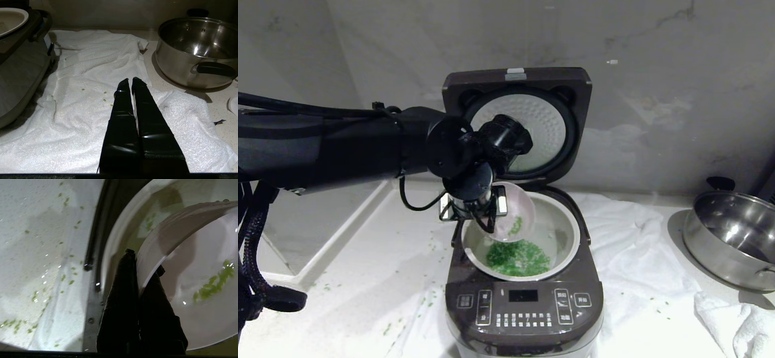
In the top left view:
Query: which one closer to camera, the point at (142, 64) or the point at (3, 54)?
Result: point at (3, 54)
Query: Checking: how far is the white towel at (99, 61) from the point at (56, 47) in m? Just the number.
Result: 0.202
Query: How far does the camera sit from the point at (56, 47) in m? Just the number.
Result: 0.591
